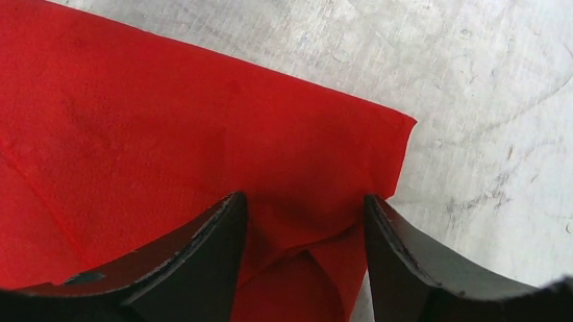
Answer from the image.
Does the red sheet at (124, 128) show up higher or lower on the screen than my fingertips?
higher

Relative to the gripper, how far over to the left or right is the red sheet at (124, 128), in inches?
left: 2.6

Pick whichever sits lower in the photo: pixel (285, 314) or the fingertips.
pixel (285, 314)

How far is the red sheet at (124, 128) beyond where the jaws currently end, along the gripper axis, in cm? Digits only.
1.7

